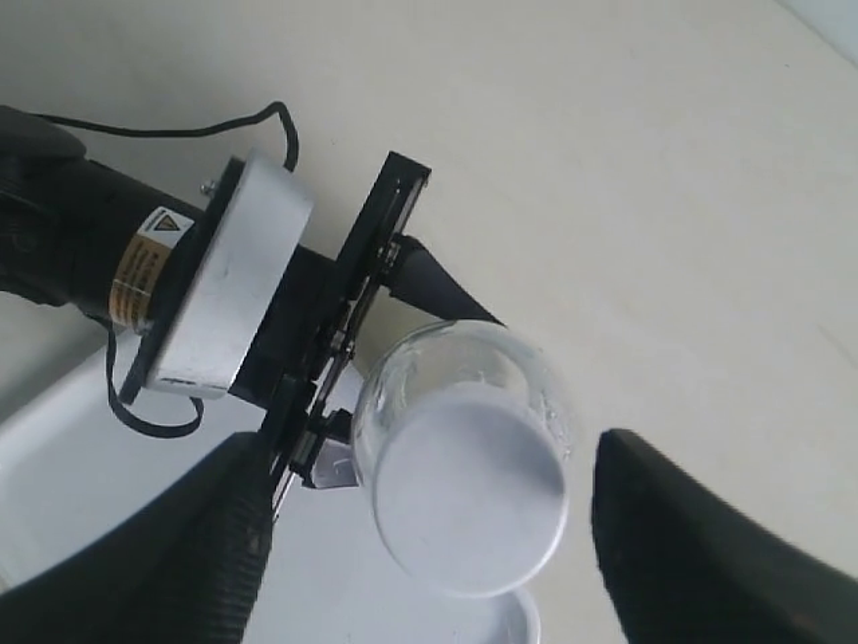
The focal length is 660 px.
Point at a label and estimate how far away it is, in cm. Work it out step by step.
Position in the image: (165, 227)
Opposite edges: (117, 324), (171, 211)
Size in the image = √((171 − 117)² + (324 − 211)²) = 125 px
Physical size ≈ 4.8 cm
Depth = focal length × physical size ÷ size in the image = 660 × 4.8 ÷ 125 = 25.3 cm
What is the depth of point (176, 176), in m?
0.366
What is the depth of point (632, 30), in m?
0.390
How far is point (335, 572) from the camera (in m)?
0.343
